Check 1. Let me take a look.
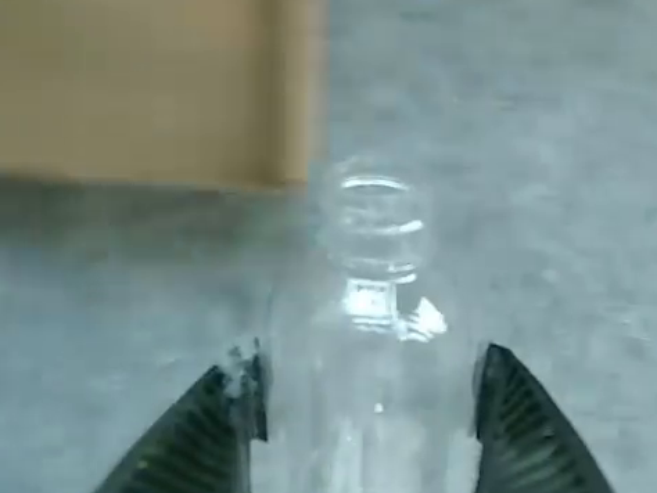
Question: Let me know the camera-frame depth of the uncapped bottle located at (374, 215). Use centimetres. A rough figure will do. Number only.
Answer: 23

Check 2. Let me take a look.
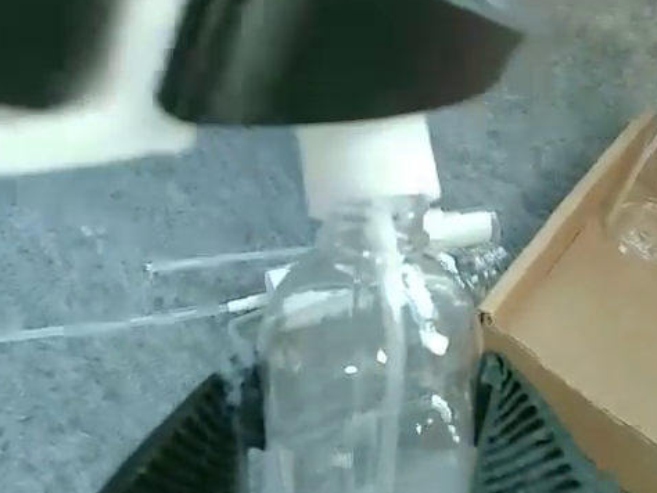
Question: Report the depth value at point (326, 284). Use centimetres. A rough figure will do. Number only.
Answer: 11

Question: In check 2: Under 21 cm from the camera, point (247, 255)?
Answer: no

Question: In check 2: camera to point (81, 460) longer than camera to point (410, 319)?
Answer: yes

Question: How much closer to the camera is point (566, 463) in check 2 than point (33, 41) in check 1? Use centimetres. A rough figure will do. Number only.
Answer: 15

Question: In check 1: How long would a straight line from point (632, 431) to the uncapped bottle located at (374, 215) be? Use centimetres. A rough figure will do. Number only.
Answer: 14

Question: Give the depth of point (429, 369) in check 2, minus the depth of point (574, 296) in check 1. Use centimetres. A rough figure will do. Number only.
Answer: -13

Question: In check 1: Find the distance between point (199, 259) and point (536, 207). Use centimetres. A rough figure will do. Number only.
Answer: 13

